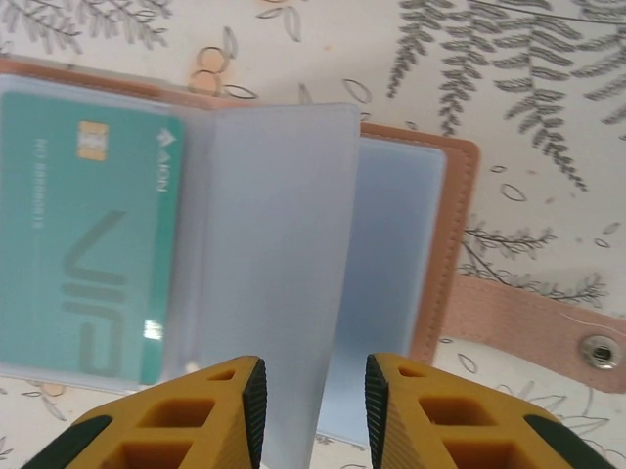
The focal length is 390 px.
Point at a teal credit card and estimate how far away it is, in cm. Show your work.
Location: (90, 175)
Edges: (68, 371), (93, 105)
Apparent size = √((93 − 68)² + (371 − 105)²) = 267 px
True size ≈ 8.7 cm
Distance from the camera = focal length × true size / apparent size = 390 × 8.7 / 267 = 12.7 cm
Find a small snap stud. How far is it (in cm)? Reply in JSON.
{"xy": [601, 352], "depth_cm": 12.5}
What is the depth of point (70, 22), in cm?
12.1
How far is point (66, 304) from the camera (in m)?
0.124
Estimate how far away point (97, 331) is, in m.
0.125
